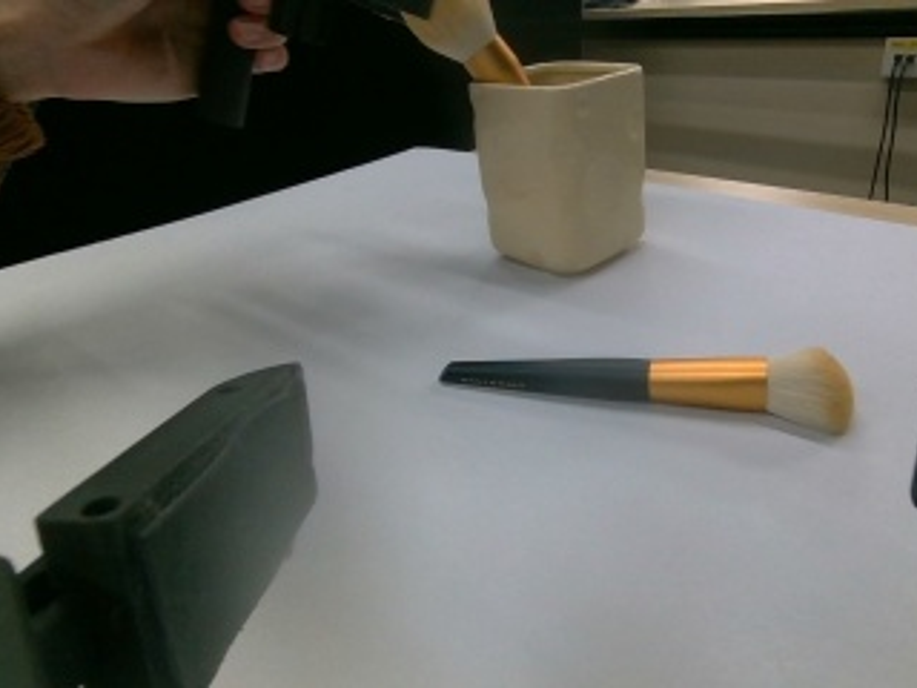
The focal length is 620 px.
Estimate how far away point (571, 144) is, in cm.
33.0
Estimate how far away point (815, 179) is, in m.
1.469
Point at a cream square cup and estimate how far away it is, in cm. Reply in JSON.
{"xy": [557, 124], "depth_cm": 32.3}
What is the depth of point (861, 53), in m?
1.303
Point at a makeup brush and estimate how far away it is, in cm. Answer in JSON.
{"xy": [795, 388], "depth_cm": 23.4}
